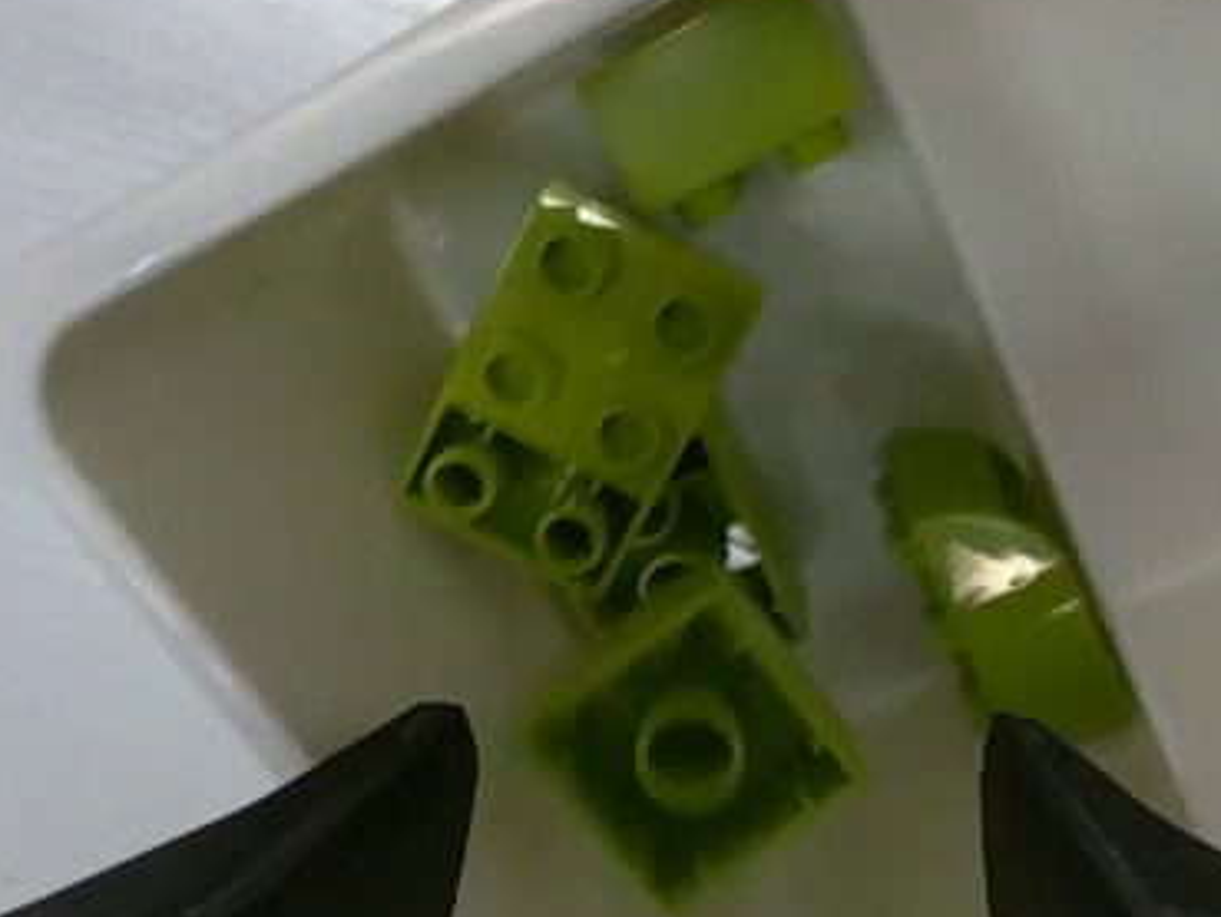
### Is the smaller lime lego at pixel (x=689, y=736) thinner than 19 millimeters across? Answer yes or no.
No.

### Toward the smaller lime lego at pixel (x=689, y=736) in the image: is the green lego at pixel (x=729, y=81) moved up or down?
Down.

